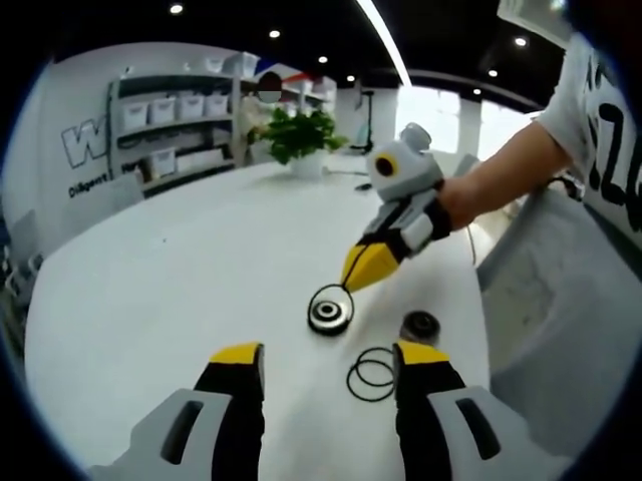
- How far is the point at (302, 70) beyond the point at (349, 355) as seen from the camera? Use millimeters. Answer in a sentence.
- It's 2950 mm farther away.
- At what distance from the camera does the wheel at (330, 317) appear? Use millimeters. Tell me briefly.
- 205 mm, roughly.
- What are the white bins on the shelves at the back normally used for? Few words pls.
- storing small items
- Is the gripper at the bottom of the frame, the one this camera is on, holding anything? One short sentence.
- No, its fingers are open with nothing held between them.
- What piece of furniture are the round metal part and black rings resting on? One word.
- table
